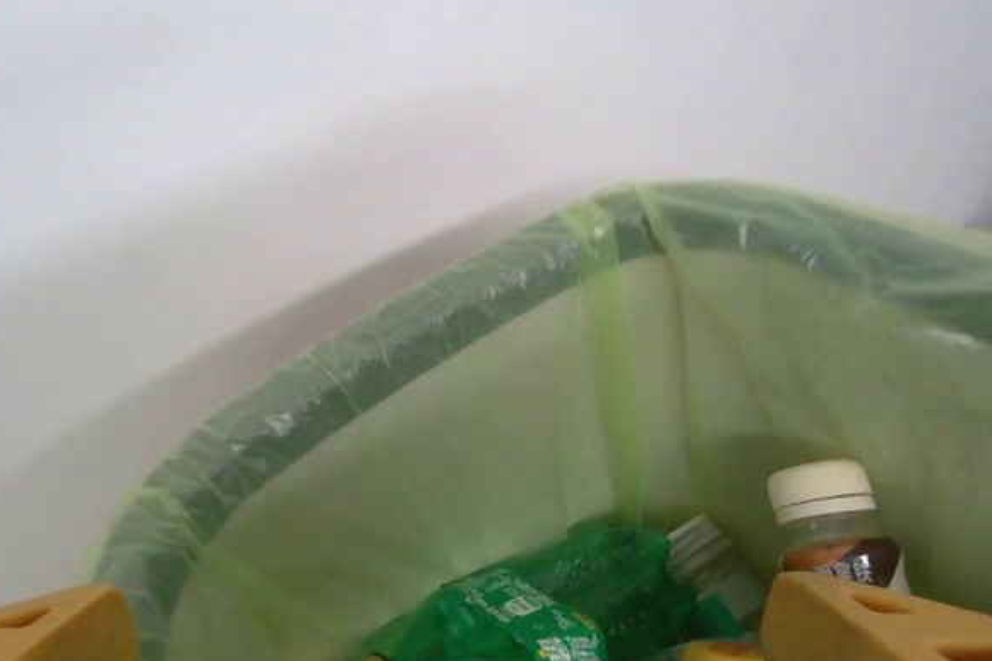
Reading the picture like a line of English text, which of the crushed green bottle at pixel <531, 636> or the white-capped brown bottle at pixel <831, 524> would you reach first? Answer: the crushed green bottle
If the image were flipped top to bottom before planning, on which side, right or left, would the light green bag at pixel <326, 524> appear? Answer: left
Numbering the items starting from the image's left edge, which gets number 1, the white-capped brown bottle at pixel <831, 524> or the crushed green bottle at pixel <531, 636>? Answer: the crushed green bottle
